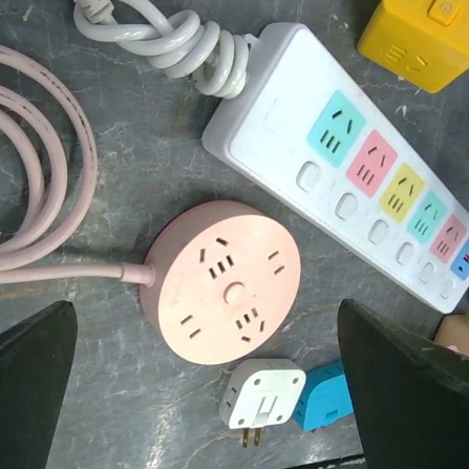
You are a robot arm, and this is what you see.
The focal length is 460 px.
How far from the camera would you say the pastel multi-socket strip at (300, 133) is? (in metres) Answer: It's about 0.252 m away.
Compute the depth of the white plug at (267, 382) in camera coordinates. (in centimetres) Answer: Somewhere near 34.2 cm.
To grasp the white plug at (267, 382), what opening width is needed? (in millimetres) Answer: My estimate is 70 mm.
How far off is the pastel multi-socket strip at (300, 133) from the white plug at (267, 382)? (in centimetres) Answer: 18.7 cm
